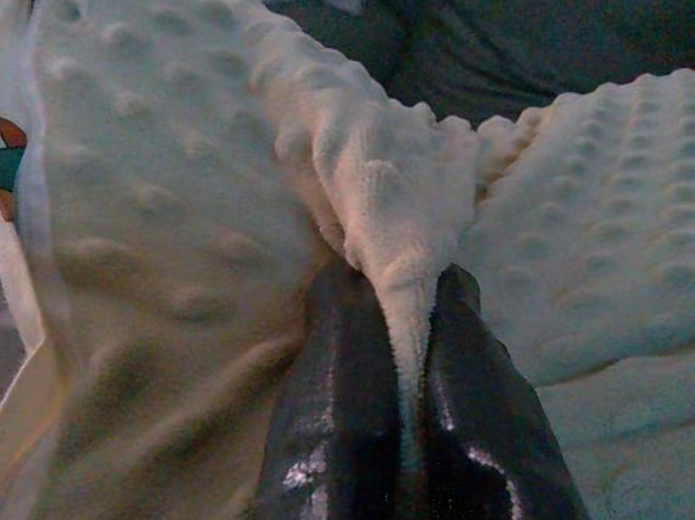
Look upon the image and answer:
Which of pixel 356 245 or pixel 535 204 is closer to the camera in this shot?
pixel 356 245

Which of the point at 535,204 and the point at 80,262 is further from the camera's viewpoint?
the point at 535,204

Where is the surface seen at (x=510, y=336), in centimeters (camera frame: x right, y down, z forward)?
(3.5, 1.6, 10.2)

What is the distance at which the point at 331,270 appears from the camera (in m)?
0.086

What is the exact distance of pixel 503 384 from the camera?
0.061 m

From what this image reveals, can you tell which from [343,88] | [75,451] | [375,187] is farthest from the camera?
[343,88]

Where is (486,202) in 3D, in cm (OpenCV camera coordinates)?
(3.8, -1.6, 13.1)

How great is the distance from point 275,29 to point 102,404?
0.110 meters

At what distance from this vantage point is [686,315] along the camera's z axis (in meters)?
0.103

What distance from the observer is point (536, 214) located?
130 mm

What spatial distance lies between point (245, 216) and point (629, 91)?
164 mm

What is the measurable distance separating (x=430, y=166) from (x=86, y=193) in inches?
3.05

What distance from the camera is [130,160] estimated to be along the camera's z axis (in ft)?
0.322

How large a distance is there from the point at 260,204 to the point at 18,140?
0.168 ft

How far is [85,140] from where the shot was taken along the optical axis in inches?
3.80

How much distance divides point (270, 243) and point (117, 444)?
45 mm

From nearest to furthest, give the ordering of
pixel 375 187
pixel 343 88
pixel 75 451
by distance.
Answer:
pixel 75 451
pixel 375 187
pixel 343 88

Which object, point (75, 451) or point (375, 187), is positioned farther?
point (375, 187)

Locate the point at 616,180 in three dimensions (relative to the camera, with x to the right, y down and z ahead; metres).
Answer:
(0.080, -0.023, 0.141)

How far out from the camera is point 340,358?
64 millimetres

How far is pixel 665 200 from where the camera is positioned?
134 mm

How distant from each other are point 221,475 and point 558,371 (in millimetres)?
68

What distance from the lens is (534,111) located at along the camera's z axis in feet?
0.613
